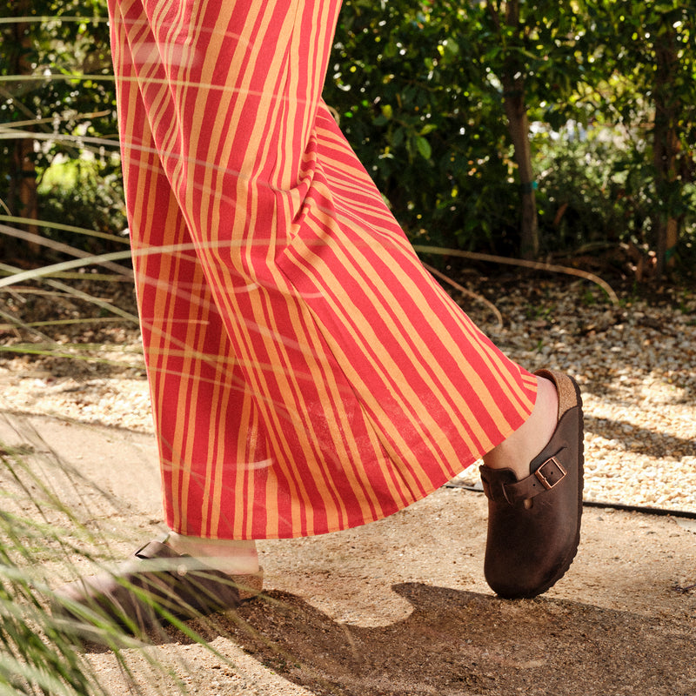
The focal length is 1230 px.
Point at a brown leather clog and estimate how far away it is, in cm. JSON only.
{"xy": [537, 507], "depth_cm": 148.1}
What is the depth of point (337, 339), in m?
1.386
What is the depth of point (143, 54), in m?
1.416
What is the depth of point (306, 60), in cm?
137.3
